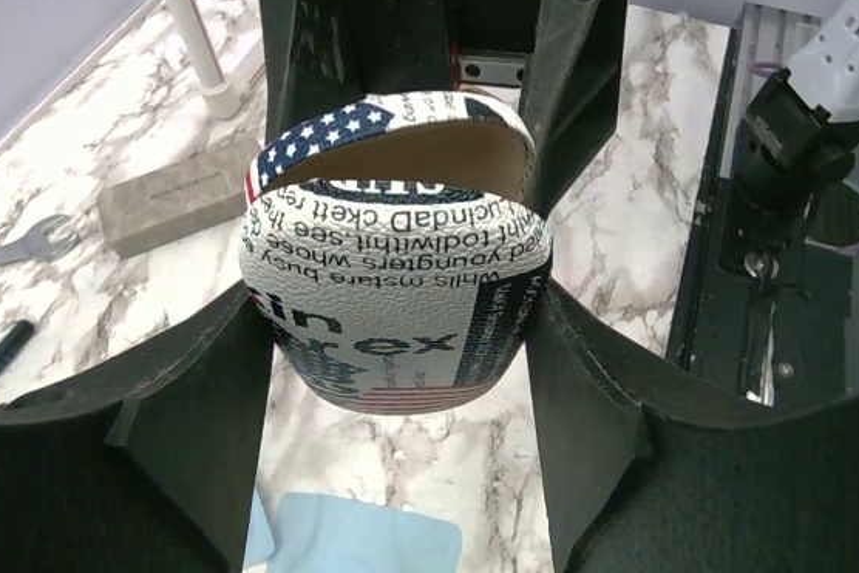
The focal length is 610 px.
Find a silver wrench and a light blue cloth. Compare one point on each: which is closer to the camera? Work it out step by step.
Silver wrench: pixel (34, 244), depth: about 58.1 cm
Light blue cloth: pixel (326, 533), depth: about 43.9 cm
Depths: 43.9 < 58.1
Closer to the camera: light blue cloth
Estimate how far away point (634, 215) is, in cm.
59.6
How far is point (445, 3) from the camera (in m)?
0.208
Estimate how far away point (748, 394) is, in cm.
49.4
